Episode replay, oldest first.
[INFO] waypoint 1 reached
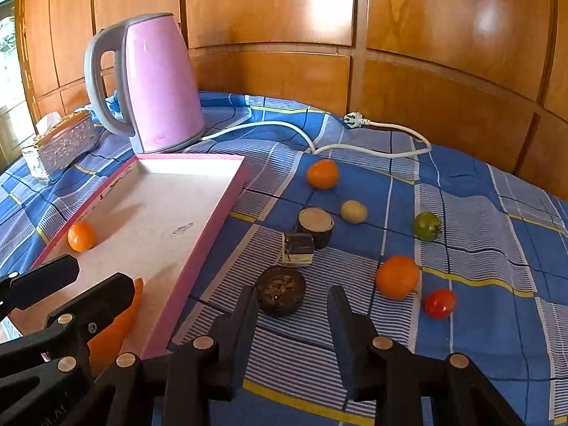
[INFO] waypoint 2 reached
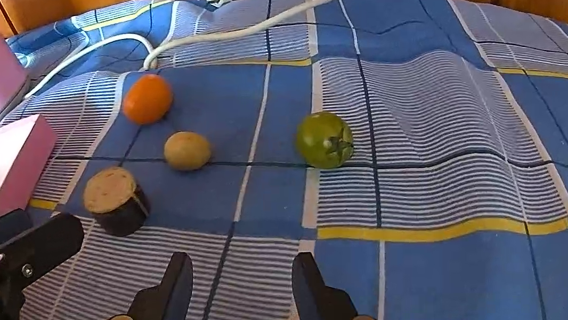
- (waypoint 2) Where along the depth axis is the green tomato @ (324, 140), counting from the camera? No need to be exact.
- 17 centimetres.
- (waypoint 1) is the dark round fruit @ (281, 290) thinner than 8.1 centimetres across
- Yes.
